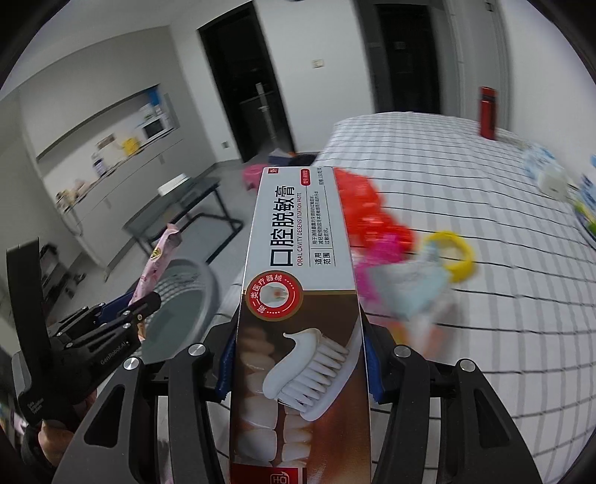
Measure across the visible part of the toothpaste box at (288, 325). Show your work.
True size: about 5.1 cm
Opposite edges: (238, 325), (361, 325)
Size in pixels = 361 - 238 = 123 px
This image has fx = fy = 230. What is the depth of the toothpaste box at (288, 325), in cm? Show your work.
Distance from the camera = focal length * true size / size in pixels = 230 * 5.1 / 123 = 9.5 cm
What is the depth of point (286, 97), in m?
1.991
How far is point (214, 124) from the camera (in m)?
2.518
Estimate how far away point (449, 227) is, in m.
0.279
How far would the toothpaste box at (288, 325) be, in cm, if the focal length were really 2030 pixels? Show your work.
Distance from the camera = focal length * true size / size in pixels = 2030 * 5.1 / 123 = 84.2 cm
